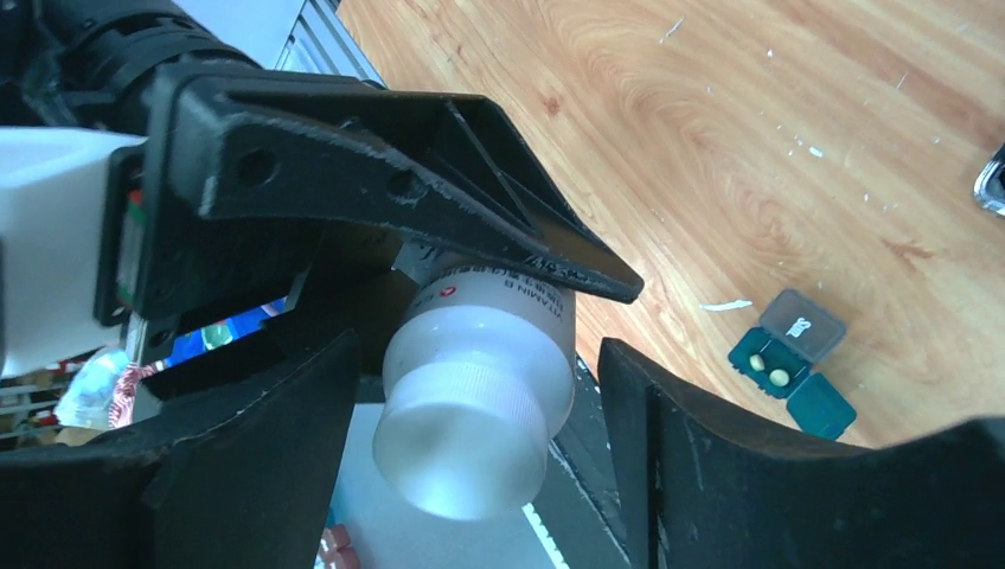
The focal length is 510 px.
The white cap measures 3.7 cm across.
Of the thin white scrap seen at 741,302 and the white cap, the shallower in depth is the white cap.
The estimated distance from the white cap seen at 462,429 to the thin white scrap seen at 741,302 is 27.5 cm.
